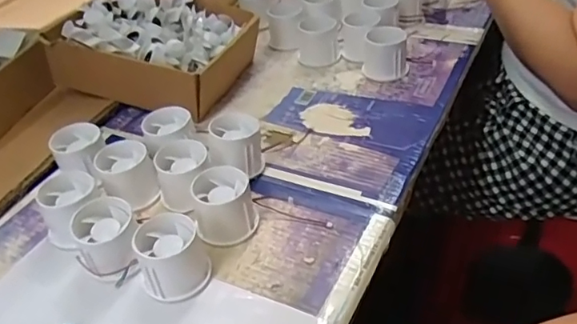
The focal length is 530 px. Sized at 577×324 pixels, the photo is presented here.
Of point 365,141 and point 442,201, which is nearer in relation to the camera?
point 365,141

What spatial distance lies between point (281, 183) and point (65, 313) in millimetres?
226

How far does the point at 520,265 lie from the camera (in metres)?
0.927

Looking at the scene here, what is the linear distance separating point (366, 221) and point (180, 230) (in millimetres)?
166

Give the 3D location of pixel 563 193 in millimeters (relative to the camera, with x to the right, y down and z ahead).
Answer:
(384, 44, 741)

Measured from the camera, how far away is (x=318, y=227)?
1.593ft

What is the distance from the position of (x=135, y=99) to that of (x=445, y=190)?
1.560 feet

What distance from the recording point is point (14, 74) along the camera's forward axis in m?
0.675

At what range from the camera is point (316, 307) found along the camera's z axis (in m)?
0.419

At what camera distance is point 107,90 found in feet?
2.138

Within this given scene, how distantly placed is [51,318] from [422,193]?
580 mm

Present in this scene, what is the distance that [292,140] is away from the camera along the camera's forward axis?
585 mm

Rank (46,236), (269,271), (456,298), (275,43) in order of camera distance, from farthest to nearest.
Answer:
(456,298), (275,43), (46,236), (269,271)

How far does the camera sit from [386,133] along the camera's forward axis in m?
0.586

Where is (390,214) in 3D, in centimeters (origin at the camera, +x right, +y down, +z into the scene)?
(9.4, 4.9, 49.3)

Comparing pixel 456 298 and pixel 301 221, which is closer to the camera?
pixel 301 221

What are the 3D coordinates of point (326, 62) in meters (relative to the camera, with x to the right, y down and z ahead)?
(0.051, -0.136, 0.722)

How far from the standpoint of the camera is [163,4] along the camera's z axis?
0.734 meters

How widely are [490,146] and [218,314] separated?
0.511 metres

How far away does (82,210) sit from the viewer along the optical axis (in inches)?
18.04

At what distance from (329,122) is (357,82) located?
0.098 m

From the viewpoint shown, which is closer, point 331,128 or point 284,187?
point 284,187

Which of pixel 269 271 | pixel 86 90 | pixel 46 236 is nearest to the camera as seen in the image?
pixel 269 271
